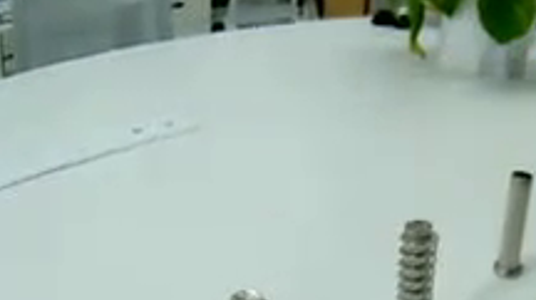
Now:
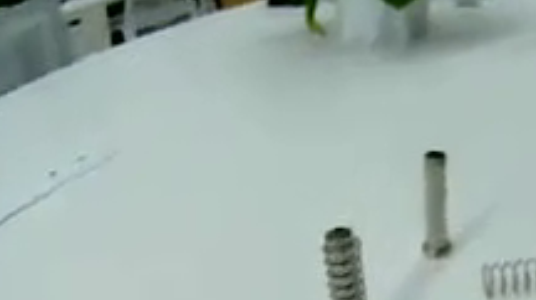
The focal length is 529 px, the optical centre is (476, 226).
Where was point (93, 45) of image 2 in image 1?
[193, 29]
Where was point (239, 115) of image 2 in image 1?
[331, 115]
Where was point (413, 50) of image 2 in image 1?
[512, 86]
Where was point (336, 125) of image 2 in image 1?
[425, 141]
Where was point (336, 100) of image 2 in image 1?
[428, 119]
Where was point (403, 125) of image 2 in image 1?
[490, 152]
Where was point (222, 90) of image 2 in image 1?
[317, 90]
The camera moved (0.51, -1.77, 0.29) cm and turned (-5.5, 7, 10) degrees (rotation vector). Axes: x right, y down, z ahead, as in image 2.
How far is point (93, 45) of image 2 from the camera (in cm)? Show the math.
Match in image 1: (193, 29)
Lens distortion: too large to triangulate
Estimated depth ≈ 196.3 cm
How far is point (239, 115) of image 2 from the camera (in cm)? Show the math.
Match in image 1: (331, 115)
Lens distortion: too large to triangulate
Estimated depth ≈ 48.0 cm
